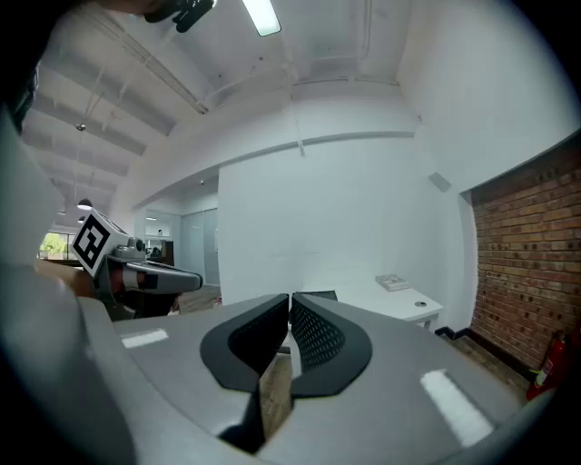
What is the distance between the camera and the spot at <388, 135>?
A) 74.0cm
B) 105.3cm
B)
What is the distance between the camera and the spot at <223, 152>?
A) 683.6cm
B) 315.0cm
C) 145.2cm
C)
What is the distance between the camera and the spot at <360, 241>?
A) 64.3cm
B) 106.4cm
B)
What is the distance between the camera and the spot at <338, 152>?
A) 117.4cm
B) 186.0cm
A)
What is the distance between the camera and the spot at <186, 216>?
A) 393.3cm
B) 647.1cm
A)
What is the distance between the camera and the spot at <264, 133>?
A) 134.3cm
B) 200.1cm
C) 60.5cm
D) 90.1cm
A)
